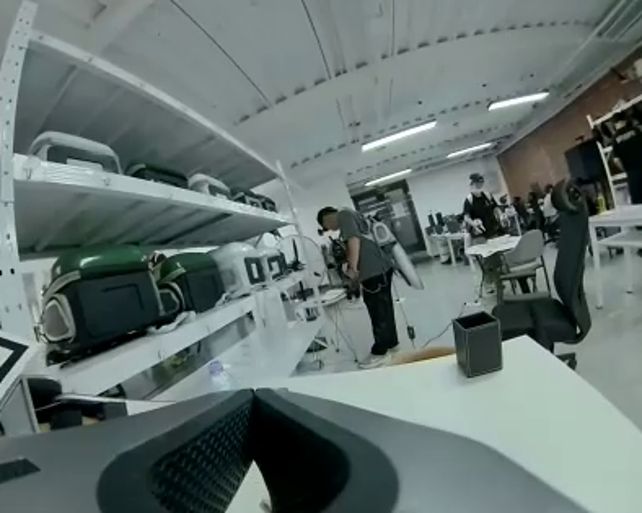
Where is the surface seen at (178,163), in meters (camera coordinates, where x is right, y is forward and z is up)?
(-0.772, 1.180, 0.538)

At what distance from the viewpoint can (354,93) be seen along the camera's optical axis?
264.3cm

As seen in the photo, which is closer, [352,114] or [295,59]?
[295,59]

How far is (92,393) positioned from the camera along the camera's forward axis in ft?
0.89

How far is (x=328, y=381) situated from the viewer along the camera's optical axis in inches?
26.14

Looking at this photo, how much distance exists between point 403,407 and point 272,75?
8.532ft

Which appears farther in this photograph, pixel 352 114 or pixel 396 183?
pixel 396 183

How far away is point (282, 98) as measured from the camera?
2.42 metres

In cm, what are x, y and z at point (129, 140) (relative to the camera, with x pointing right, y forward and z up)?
(-79.6, 80.5, 52.5)

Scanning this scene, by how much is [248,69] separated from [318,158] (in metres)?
2.57

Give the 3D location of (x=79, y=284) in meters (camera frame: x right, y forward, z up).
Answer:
(-0.534, 0.382, -0.059)

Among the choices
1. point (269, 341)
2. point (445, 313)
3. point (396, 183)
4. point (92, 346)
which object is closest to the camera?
point (92, 346)

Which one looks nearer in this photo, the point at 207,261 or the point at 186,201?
the point at 186,201

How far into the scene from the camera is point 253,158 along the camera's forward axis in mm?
1484

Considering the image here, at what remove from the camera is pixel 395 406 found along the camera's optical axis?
1.612 feet

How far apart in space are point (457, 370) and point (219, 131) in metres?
1.31

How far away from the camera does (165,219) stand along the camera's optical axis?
0.85 meters

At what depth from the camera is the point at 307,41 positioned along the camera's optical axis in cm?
174.5

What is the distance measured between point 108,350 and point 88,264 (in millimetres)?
218

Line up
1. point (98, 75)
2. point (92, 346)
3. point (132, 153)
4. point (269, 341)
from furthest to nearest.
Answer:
point (269, 341) > point (132, 153) > point (98, 75) > point (92, 346)

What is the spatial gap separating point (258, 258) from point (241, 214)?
30.6 cm

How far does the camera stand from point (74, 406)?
0.09m

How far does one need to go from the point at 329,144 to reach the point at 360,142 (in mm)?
651
